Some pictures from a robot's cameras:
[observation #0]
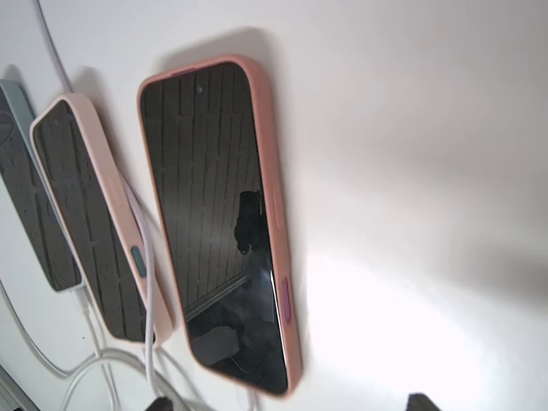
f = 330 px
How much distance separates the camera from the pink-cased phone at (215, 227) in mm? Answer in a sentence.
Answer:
Measured from the camera, the pink-cased phone at (215, 227) is 154 mm away.
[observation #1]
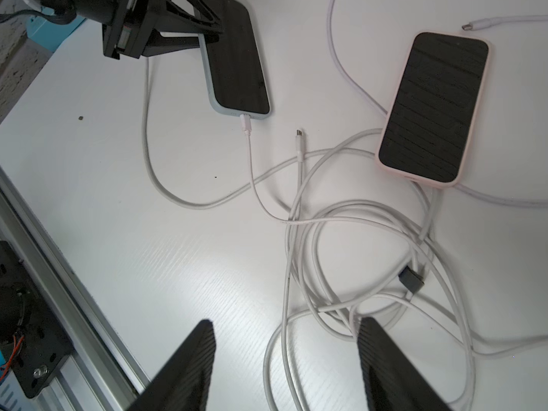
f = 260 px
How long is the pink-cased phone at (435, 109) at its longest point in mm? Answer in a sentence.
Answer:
Tip to tip, the pink-cased phone at (435, 109) measures about 154 mm.
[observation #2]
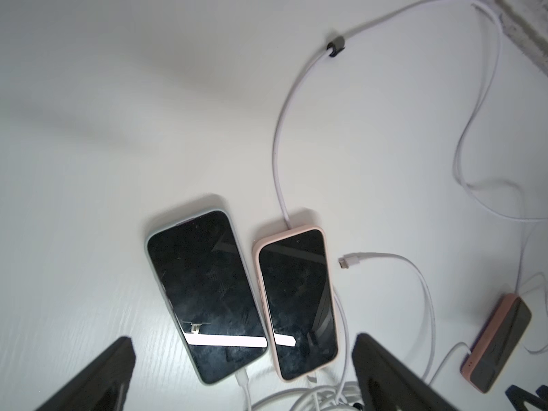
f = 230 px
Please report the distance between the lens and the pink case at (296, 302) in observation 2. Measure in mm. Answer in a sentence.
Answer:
From where the picture was taken, the pink case at (296, 302) in observation 2 is about 237 mm away.
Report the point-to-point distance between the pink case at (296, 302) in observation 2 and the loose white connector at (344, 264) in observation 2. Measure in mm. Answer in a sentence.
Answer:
From the pink case at (296, 302) in observation 2 to the loose white connector at (344, 264) in observation 2 it is 71 mm.
